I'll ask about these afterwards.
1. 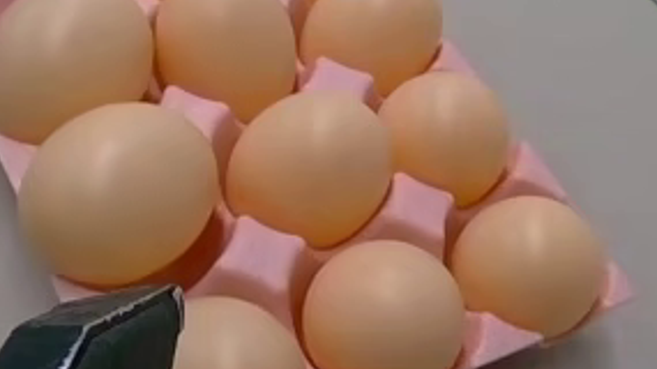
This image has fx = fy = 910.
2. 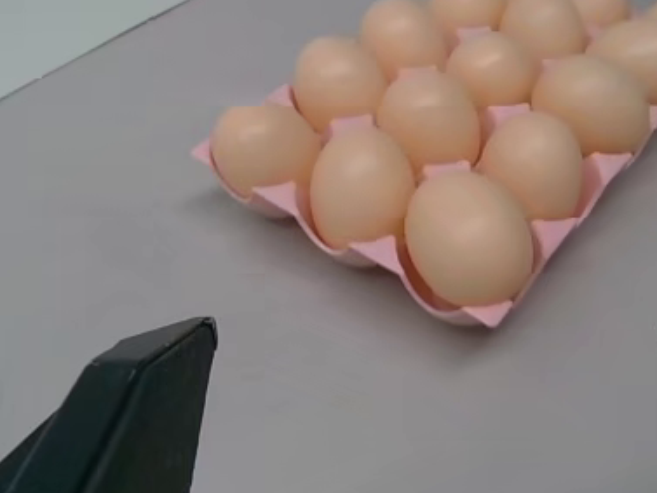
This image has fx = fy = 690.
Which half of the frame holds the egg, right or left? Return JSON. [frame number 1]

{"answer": "left"}

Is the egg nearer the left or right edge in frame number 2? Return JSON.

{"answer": "right"}

